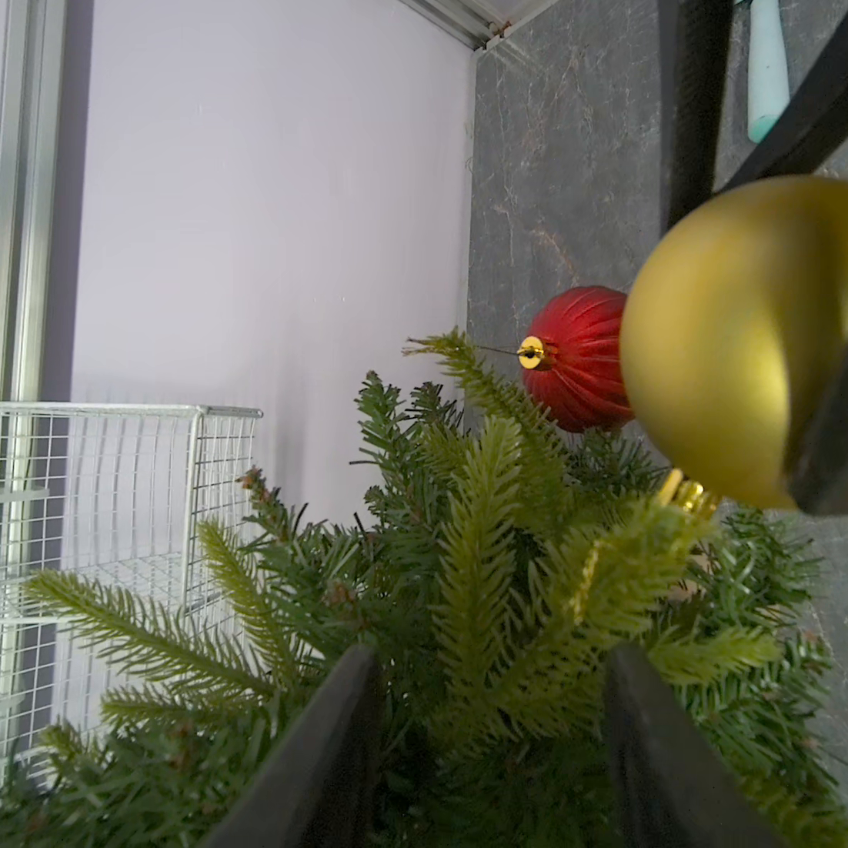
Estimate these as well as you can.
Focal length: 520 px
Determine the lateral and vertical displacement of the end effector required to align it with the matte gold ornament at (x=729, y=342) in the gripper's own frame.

3.7 cm to the right, then 5.8 cm up

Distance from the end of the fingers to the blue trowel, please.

42.0 cm

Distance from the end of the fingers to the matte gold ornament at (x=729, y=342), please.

6.9 cm

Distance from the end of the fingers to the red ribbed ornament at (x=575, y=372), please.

11.7 cm

